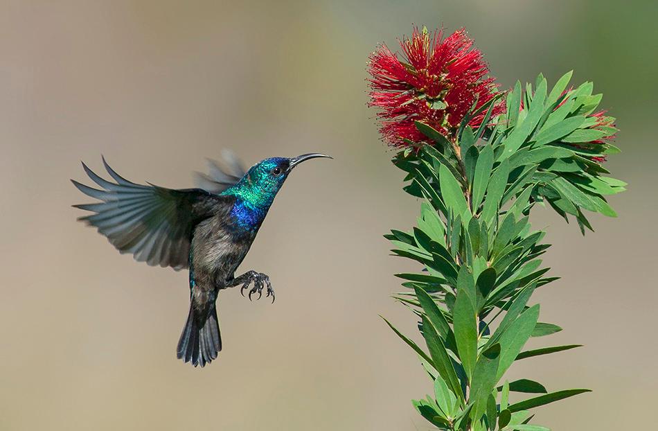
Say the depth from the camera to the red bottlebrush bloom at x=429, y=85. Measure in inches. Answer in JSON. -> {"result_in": 18.7}
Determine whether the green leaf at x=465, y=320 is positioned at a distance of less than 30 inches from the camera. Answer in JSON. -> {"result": true}
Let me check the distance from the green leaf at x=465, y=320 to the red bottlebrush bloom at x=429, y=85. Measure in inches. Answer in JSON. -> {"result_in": 4.5}
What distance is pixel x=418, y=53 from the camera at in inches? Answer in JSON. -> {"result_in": 19.0}
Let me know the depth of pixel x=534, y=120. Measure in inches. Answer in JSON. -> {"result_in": 18.2}
